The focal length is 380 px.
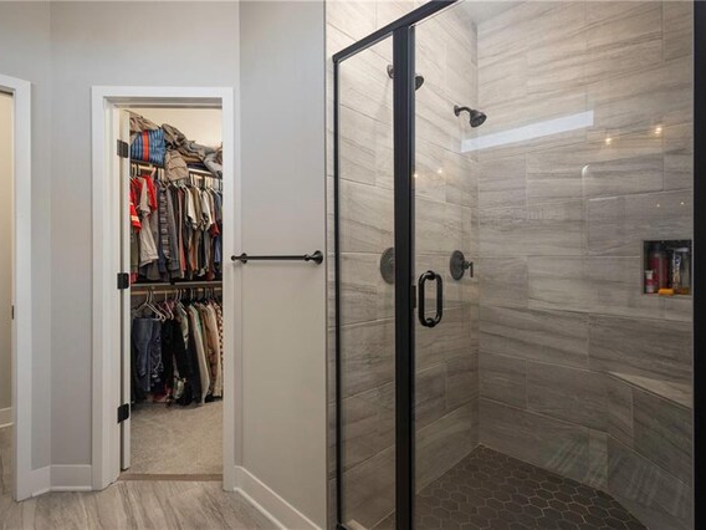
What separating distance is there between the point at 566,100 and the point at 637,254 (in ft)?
2.27

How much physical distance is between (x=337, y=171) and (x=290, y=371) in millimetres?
910

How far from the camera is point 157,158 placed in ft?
9.89

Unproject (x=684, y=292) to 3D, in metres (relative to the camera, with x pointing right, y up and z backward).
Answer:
(1.04, -0.09, -1.24)

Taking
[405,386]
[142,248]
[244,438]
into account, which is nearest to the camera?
[405,386]

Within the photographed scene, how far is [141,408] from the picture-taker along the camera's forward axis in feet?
9.95

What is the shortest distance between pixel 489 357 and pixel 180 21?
227 cm

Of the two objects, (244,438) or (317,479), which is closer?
(317,479)

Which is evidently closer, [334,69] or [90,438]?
[334,69]

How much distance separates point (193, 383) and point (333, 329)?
2068mm

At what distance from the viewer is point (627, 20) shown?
1.55 m

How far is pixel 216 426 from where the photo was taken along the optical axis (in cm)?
277

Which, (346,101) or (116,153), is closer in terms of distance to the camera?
(346,101)

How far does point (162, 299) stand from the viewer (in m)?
3.22

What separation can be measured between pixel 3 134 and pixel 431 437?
3530mm

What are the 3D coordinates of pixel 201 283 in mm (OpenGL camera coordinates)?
(-1346, -160, -3341)

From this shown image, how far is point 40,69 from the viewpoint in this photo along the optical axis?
192 cm

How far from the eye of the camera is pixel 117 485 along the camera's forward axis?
78.6 inches

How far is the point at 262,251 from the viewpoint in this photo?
187 centimetres

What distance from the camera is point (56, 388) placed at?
6.42 feet

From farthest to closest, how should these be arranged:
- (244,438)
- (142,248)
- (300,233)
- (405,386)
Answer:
1. (142,248)
2. (244,438)
3. (300,233)
4. (405,386)

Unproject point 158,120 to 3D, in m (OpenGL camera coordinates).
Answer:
(-1.82, 1.35, -3.49)

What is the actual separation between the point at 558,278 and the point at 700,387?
81 cm
